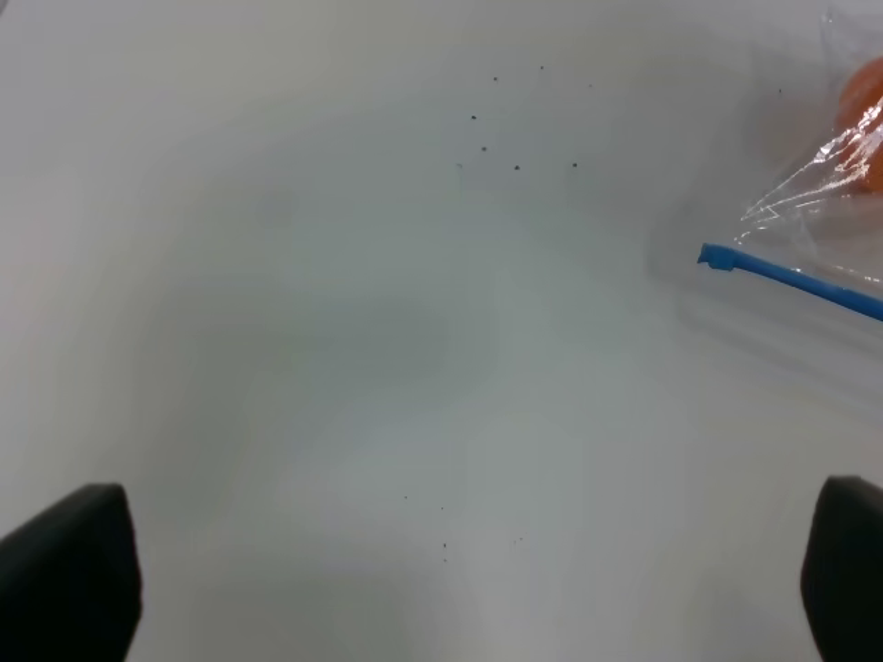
Horizontal alignment with the blue strip requires moving which way, left or right?
Right

How far is the blue strip beyond where the jaws currently end, along the gripper axis?
326 mm

